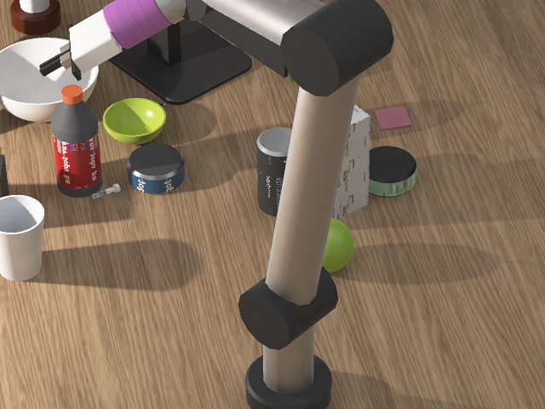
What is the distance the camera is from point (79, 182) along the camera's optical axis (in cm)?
307.8

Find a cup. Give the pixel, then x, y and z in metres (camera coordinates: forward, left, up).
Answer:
(20, 237), at (2.892, 0.345, -0.045)

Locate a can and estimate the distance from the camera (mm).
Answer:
[156,169], 3090 mm

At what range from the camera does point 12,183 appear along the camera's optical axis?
3122mm

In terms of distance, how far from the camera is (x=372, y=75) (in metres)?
3.32

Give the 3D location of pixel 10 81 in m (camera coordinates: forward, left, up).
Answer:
(3.275, 0.407, 0.191)

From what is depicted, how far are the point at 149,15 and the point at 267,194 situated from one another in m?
0.40

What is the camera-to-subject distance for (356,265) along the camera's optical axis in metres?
2.98

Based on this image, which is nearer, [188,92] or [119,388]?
[119,388]

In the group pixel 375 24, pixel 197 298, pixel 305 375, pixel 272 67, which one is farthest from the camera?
pixel 272 67

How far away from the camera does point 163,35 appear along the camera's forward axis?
3.29 m

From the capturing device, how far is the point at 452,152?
3170 mm

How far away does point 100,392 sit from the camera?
278.9 centimetres

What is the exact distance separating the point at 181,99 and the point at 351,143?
0.38 meters

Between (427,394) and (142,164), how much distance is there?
592 mm

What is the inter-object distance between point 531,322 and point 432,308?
138 millimetres

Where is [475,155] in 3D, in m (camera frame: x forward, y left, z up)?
(3.164, -0.305, 0.073)

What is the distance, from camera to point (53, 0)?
11.229ft

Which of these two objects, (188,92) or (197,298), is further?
(188,92)
